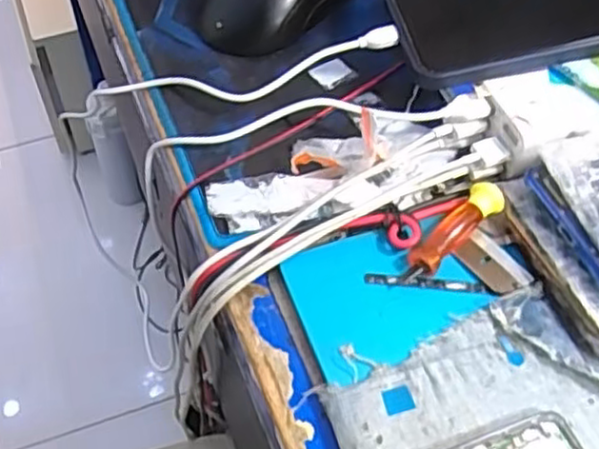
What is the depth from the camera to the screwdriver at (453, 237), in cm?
32.9
